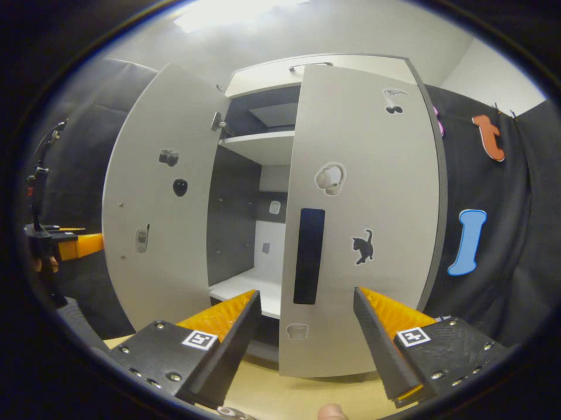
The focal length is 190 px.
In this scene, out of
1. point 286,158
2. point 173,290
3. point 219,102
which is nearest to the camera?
point 173,290

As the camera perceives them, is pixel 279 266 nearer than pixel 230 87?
No

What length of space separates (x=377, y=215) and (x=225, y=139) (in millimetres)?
416

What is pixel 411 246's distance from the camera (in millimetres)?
217

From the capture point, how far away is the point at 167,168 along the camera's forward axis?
309 millimetres

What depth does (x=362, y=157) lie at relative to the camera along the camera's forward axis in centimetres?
23.0

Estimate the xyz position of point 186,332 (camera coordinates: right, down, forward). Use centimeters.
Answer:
(-5.4, 7.2, 7.1)

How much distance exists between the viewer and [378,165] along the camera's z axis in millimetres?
226

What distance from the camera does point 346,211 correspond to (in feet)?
0.768

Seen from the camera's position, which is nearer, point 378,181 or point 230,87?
point 378,181

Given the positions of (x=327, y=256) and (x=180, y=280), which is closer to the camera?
(x=327, y=256)

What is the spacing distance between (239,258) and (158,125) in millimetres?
509

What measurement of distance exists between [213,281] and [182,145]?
408 millimetres

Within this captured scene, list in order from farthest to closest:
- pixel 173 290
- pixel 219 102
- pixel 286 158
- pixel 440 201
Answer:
pixel 286 158
pixel 219 102
pixel 173 290
pixel 440 201

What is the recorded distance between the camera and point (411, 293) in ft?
0.702

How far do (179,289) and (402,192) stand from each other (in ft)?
1.560

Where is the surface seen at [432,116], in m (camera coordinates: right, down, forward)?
(0.252, -0.189, 0.205)

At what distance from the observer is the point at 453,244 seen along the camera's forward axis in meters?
0.422

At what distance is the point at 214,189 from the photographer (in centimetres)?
47.0

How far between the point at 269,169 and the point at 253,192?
11.5 cm

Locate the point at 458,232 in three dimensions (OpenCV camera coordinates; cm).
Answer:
(58.5, 8.3, 41.4)

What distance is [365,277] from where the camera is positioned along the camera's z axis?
0.228 m

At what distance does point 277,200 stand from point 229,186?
20.2 cm
